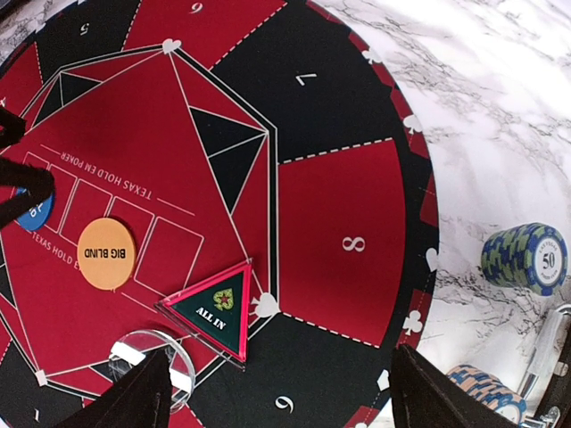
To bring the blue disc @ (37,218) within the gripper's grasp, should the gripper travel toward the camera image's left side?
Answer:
Yes.
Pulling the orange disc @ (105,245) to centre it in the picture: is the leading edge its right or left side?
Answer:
Right.
